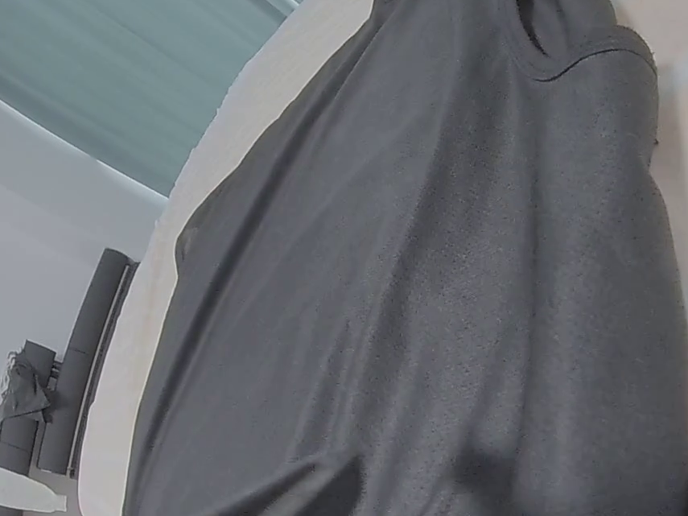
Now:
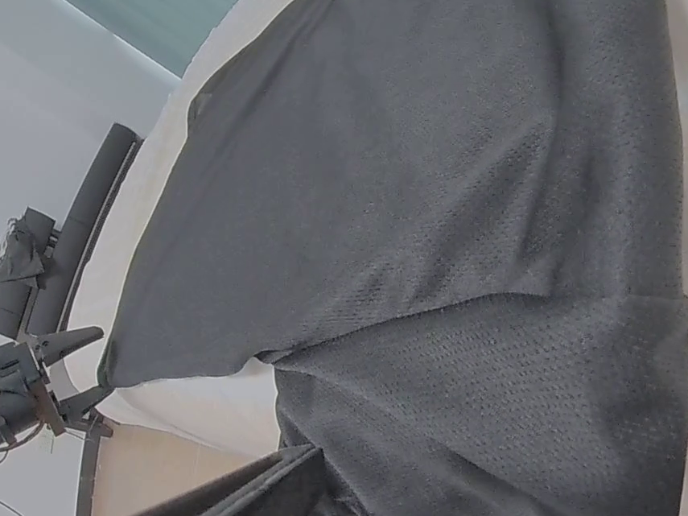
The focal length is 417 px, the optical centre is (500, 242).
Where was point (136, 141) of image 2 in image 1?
[129, 265]
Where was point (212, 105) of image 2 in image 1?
[198, 243]
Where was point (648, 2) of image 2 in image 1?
moved
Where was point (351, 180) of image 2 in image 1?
[363, 374]
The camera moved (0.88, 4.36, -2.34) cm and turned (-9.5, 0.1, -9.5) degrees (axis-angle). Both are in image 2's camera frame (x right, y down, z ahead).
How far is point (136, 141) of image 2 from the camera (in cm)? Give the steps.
Same point in image 1: (129, 265)
Lens distortion: too large to triangulate
Depth by eye ~ 181.1 cm
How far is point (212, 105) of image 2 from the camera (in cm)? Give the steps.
Same point in image 1: (198, 243)
Lens distortion: too large to triangulate
Depth by eye ~ 44.8 cm
